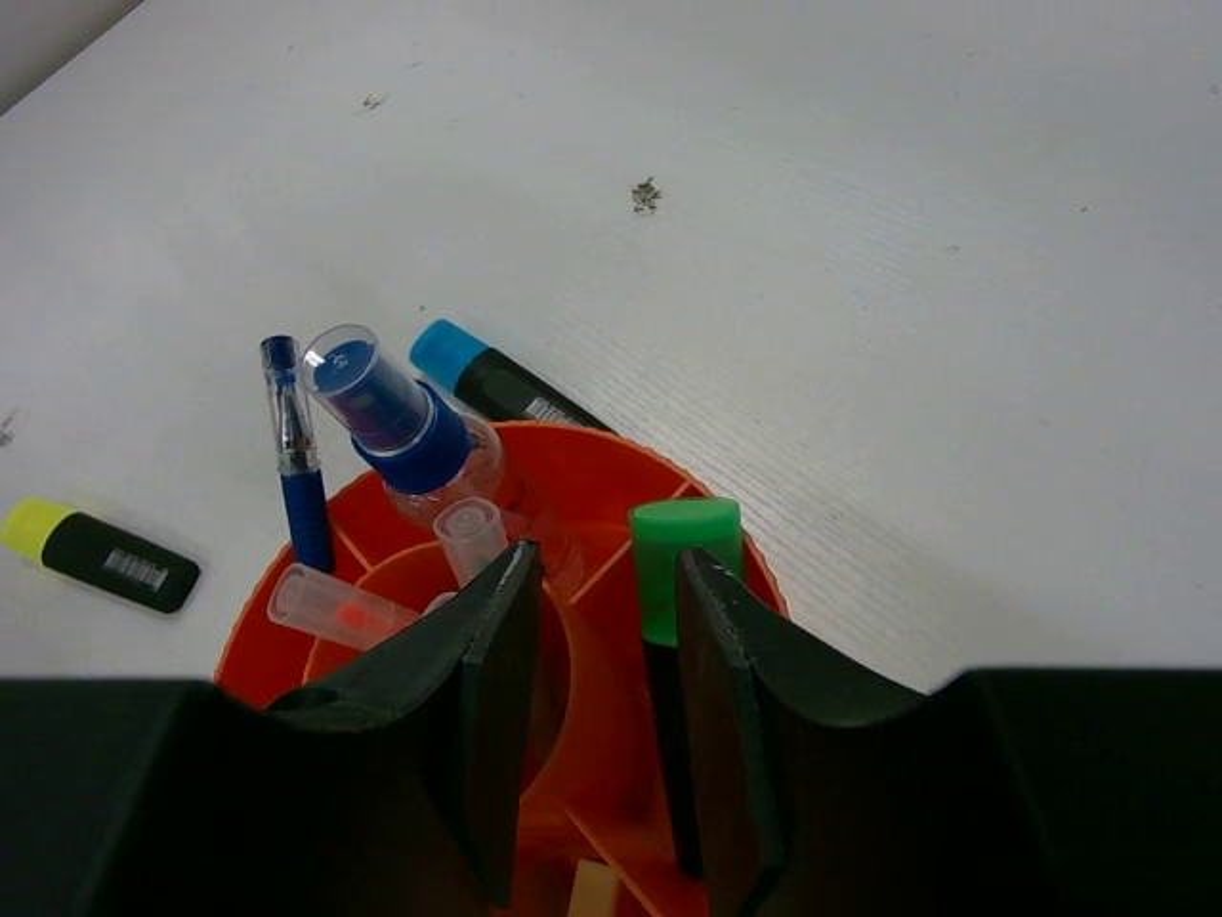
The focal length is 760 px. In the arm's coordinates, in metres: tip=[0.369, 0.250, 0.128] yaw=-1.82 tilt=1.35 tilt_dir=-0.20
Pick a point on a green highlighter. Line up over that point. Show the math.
Green highlighter: at (661, 570)
Where the gripper would land: (634, 605)
Offset right in the image ≈ 0.009 m
Offset up in the image ≈ 0.002 m
Image right, in the arm's axes = (cos(yaw), sin(yaw)) = (cos(-1.82), sin(-1.82)) = (-0.247, -0.969)
Image up, in the arm's axes = (-sin(yaw), cos(yaw)) = (0.969, -0.247)
Move = offset right × image right + offset up × image up = 0.009 × (-0.247, -0.969) + 0.002 × (0.969, -0.247) = (0.000, -0.009) m
Goal = tip + move = (0.369, 0.250) + (0.000, -0.009) = (0.369, 0.241) m
Length of the move = √(0.000² + (-0.009)²) = 0.009 m
Lined up to begin with (within 0.02 m)? 0.009 < 0.02, so yes
